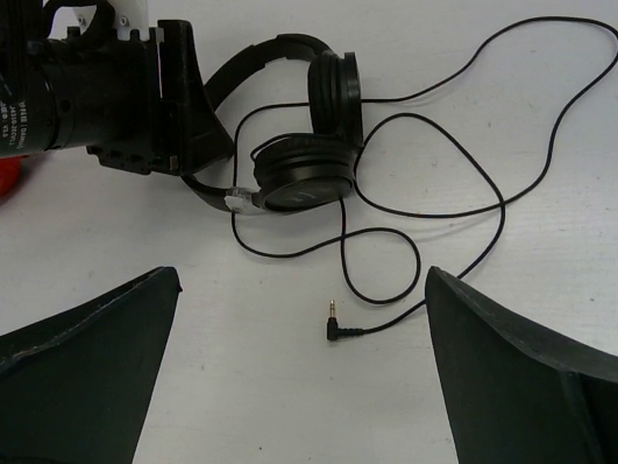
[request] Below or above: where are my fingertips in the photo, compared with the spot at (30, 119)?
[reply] In the photo, the fingertips are below the spot at (30, 119).
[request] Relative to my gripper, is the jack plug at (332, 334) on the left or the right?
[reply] Right!
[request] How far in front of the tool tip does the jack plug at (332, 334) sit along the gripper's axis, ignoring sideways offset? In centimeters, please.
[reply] That'd be 5.4 cm.
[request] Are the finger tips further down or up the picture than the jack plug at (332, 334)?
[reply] The finger tips are further up in the picture.
